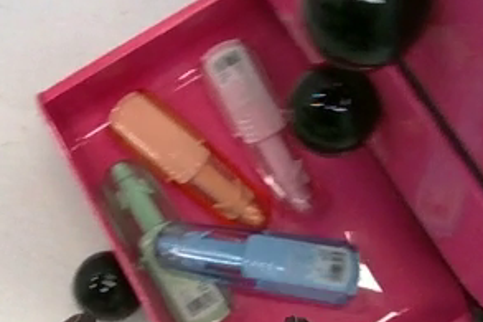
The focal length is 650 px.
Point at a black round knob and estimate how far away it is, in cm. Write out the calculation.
Position in the image: (363, 0)
Edge pixels: (304, 3), (427, 3)
Apparent span = 427 - 304 = 123 px
Real span: about 2.8 cm
Distance from the camera = focal length * real span / apparent span = 650 * 2.8 / 123 = 14.8 cm
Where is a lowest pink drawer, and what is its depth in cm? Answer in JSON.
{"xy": [165, 61], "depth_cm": 29.2}
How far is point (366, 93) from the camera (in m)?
0.199
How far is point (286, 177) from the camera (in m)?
0.278
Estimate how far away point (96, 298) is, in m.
0.264
